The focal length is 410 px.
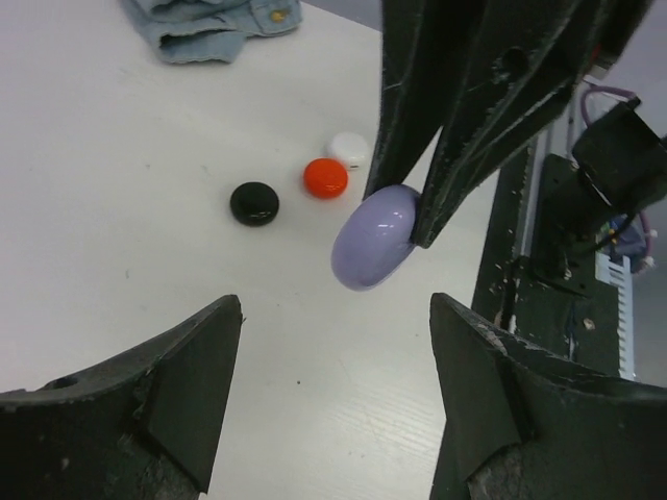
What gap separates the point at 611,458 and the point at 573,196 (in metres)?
0.441

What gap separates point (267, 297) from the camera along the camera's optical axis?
370 millimetres

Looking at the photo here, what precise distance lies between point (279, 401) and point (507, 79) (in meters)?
0.292

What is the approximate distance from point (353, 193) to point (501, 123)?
31.3 centimetres

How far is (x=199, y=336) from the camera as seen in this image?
0.344 feet

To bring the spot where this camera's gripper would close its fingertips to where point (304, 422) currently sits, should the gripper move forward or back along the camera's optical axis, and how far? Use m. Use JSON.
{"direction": "forward", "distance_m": 0.174}

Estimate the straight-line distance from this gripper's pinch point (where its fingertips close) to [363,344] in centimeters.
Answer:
22.6

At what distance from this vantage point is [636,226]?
0.492 meters

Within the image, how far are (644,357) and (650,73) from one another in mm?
450

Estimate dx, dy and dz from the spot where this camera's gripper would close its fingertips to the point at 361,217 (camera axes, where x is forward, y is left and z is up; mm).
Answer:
(3, -10, 31)

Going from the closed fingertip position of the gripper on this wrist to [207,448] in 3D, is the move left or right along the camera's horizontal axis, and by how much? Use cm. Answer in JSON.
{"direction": "left", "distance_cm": 3.4}

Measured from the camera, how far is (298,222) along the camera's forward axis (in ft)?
1.368

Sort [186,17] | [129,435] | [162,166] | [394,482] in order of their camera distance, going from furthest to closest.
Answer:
1. [186,17]
2. [162,166]
3. [394,482]
4. [129,435]

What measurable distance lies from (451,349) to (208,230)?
0.322 meters

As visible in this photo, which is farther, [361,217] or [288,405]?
[288,405]

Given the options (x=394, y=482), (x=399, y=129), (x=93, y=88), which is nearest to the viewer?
(x=399, y=129)

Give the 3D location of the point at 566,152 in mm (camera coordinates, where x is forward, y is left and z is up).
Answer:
(547, -308, 131)

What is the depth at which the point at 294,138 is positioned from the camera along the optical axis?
0.475m

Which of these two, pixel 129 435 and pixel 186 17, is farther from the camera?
pixel 186 17

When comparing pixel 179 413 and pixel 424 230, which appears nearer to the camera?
pixel 179 413

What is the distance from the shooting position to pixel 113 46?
50.3cm

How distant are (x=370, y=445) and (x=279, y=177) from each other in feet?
0.912

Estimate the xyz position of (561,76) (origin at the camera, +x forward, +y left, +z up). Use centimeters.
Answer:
(13.2, -7.3, 5.7)

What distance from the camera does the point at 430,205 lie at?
14.6cm

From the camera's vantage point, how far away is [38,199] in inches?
15.01

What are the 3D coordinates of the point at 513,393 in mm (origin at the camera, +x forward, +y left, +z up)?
(78, -34, -28)

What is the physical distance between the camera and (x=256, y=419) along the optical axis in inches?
12.51
